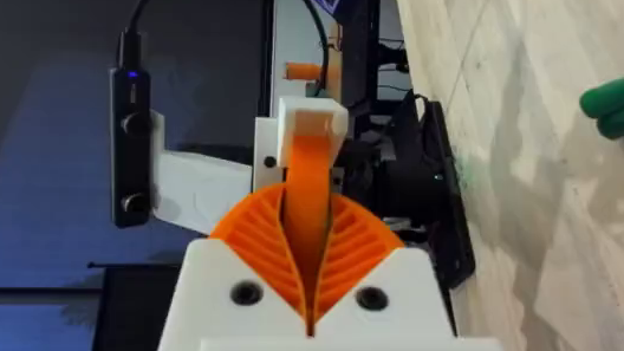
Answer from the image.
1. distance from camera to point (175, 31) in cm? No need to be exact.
Looks like 231 cm.
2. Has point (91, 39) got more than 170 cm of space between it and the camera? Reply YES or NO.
YES
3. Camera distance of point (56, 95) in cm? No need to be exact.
The depth is 217 cm.
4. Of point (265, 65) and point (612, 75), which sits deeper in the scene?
point (265, 65)
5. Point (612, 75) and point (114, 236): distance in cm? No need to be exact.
217 cm or so.
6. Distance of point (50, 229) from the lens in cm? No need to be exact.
Roughly 204 cm.
